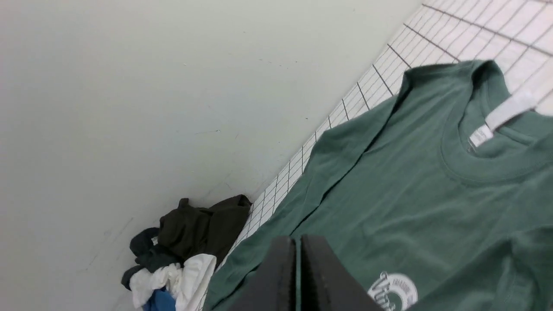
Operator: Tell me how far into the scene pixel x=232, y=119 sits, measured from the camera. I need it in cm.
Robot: 83 cm
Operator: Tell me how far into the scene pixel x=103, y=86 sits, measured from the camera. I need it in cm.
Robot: 79 cm
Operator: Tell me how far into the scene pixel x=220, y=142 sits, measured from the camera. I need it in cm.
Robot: 86 cm
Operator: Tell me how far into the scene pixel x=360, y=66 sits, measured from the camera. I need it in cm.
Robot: 78 cm
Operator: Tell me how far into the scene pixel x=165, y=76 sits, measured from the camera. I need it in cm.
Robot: 79 cm
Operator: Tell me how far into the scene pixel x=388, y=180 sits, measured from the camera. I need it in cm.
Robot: 51 cm
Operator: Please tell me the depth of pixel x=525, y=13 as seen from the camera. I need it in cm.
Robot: 47 cm
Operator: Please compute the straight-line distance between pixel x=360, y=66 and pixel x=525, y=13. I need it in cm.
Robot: 34 cm
